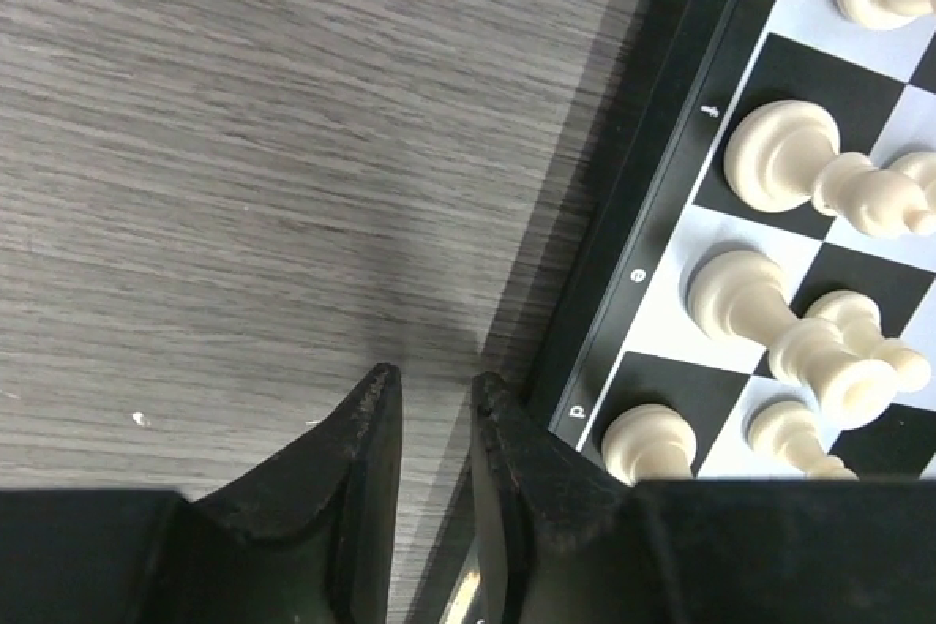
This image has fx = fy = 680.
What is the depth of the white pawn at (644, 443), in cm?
14.3
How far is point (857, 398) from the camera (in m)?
0.11
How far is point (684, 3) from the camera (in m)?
0.13
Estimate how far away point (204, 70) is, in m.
0.12
